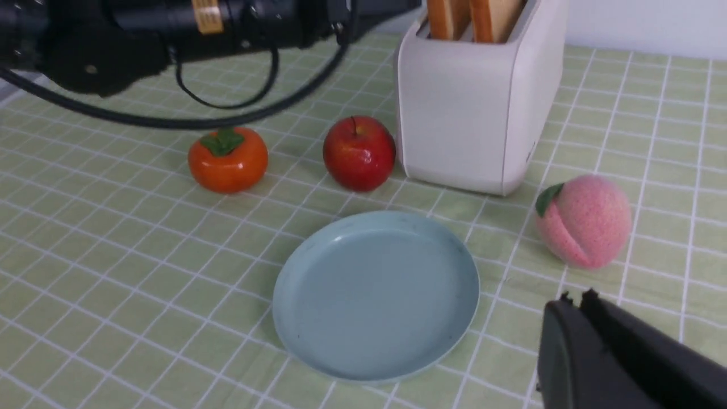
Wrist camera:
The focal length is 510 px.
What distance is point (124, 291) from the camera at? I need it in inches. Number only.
20.9
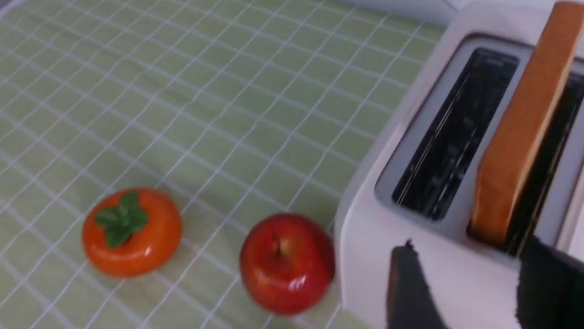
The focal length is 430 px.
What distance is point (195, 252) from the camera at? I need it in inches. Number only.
17.1
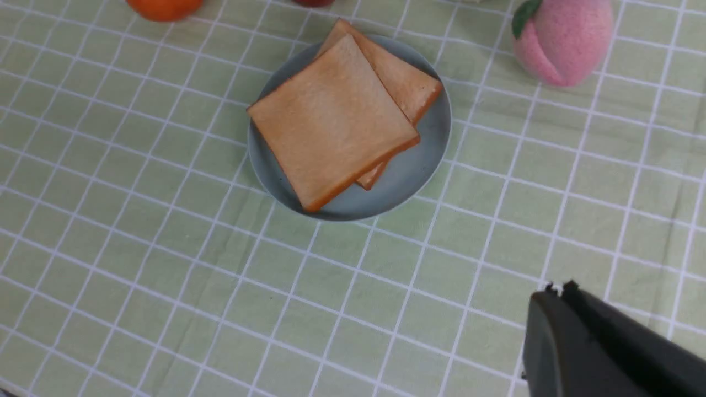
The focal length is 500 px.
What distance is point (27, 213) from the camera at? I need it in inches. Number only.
20.2
